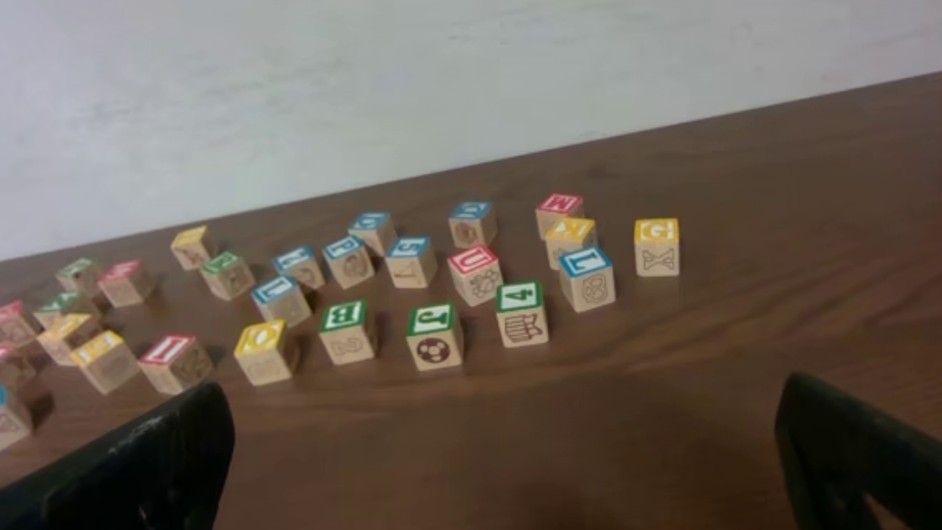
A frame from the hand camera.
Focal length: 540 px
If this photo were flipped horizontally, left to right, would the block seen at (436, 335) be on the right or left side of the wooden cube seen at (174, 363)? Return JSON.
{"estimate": "left"}
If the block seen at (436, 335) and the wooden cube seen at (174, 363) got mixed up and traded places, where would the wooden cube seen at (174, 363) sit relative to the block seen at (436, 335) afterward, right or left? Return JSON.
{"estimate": "right"}
